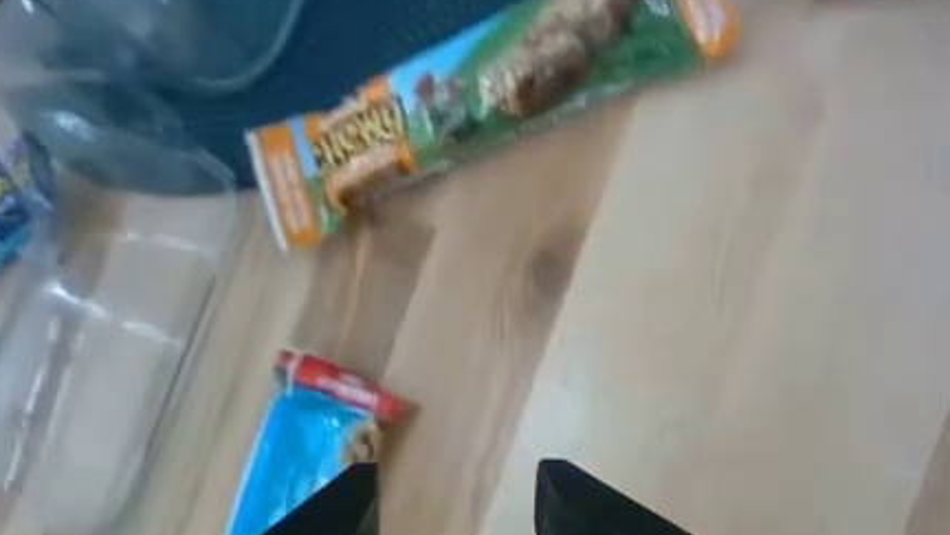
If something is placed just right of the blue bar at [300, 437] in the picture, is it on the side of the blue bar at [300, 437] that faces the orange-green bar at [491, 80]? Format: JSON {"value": "yes"}
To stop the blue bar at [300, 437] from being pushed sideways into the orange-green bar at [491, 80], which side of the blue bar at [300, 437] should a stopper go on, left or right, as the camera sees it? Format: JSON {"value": "right"}
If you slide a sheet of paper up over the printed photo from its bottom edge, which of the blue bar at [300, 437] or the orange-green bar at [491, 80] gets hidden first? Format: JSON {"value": "the blue bar"}
